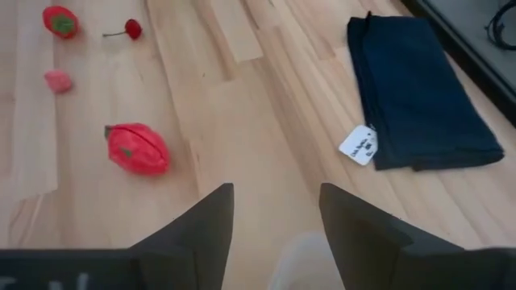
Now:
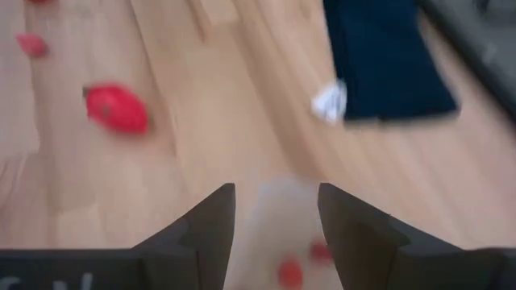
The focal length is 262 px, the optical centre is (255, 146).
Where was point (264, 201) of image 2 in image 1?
[292, 252]
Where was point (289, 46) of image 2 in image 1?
[315, 84]
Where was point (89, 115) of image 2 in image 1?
[111, 154]
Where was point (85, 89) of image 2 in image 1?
[107, 127]
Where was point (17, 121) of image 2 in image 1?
[37, 158]
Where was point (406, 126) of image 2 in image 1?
[442, 170]
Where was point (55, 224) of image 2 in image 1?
hidden
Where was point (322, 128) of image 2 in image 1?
[353, 171]
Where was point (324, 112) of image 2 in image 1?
[353, 151]
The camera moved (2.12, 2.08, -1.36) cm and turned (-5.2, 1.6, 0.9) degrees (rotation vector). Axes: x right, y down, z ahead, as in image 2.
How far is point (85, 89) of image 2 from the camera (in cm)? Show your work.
Same point in image 1: (107, 127)
Lens distortion: small
Without the rotation = (107, 127) rotated by (5.2, -1.6, -0.9) degrees = (95, 105)
Shift in y = 105 - 89 = 16 px
Pixels from centre = 105 - 146 = -41 px
Depth = (focal length * move down - pixels from centre * move ahead) / shift = (262 * 2.08 - (-41) * (-1.36)) / 16 = (544.96 - 55.76) / 16 = 489.2 / 16 = 30.6 cm
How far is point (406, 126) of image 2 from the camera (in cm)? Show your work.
Same point in image 1: (442, 170)
Lens distortion: small
Without the rotation = (442, 170) rotated by (5.2, -1.6, -0.9) degrees = (431, 143)
Shift in x = 431 - 406 = 25 px
Pixels from centre = 431 - 255 = 176 px
Depth = (focal length * move right - pixels from centre * move ahead) / shift = (262 * 2.12 - 176 * (-1.36)) / 25 = (555.44 - (-239.36)) / 25 = 794.8 / 25 = 31.8 cm
